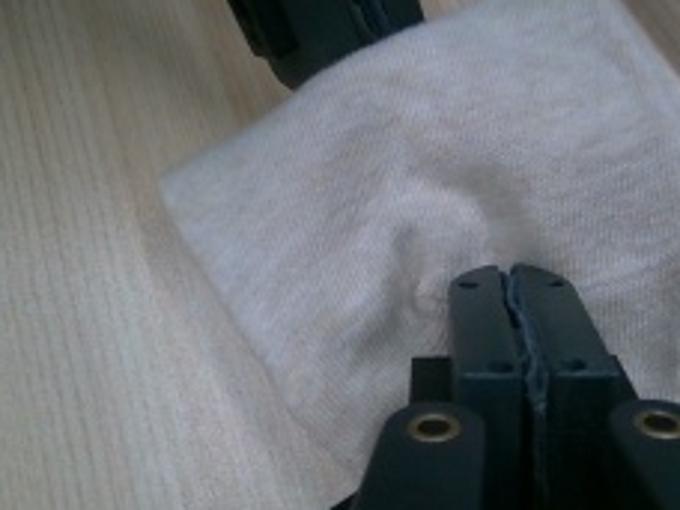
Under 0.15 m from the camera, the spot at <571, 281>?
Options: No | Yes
Yes
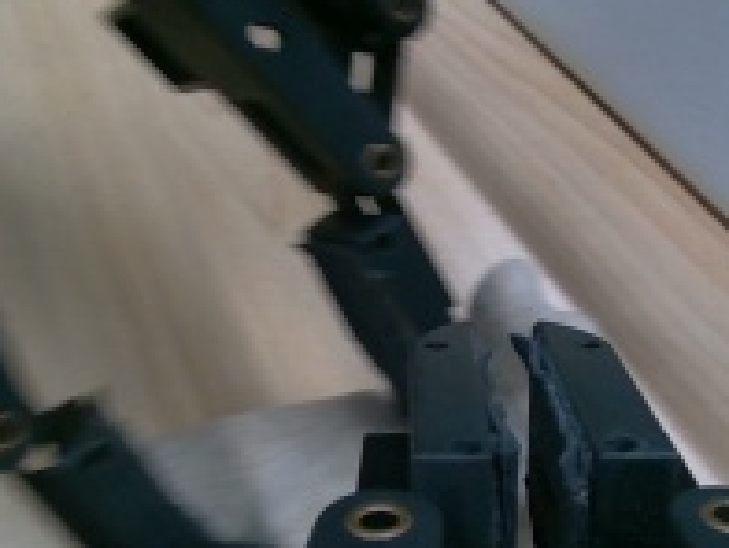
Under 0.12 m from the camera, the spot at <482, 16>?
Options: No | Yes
No
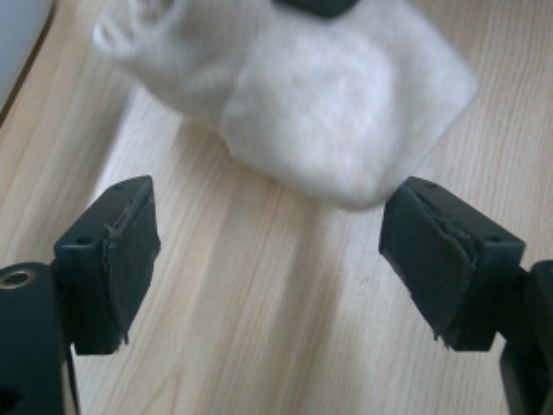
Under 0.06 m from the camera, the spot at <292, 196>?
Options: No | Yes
No
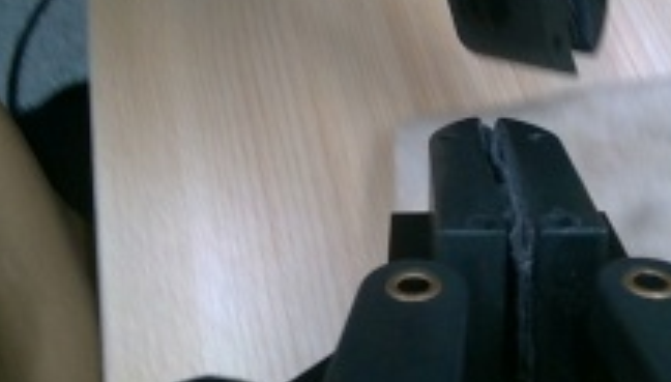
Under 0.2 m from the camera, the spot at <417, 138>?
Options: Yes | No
Yes
